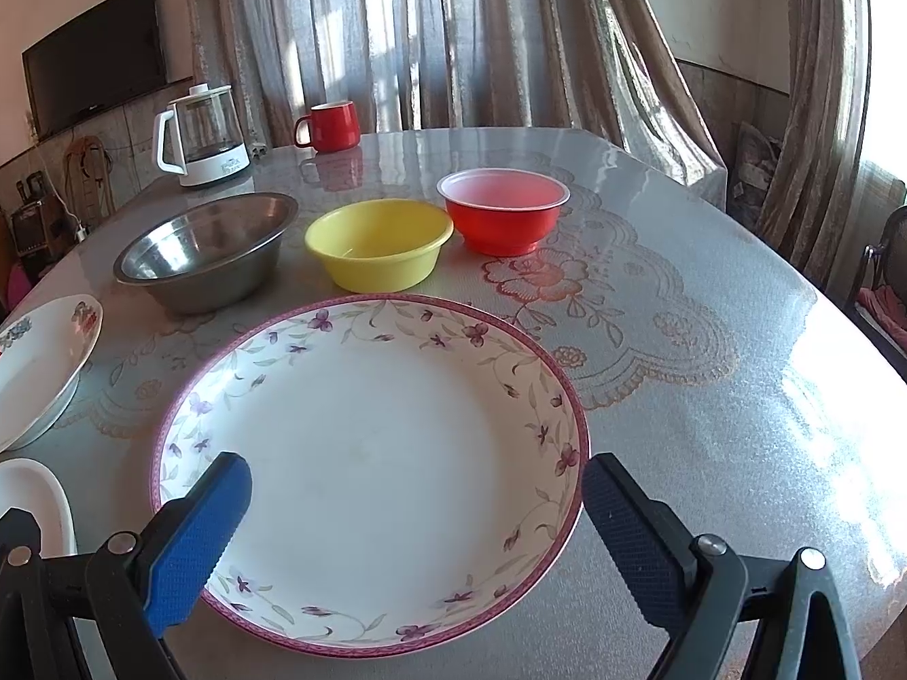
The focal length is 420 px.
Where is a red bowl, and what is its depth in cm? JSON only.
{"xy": [503, 219], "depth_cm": 31.3}
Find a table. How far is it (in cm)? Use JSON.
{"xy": [731, 403], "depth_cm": 20.2}
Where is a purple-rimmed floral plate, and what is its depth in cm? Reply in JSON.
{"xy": [371, 457], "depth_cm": 19.6}
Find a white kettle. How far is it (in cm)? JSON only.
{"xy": [201, 148], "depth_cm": 59.6}
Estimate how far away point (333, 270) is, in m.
0.297
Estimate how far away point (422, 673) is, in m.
0.117
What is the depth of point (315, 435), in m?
0.207
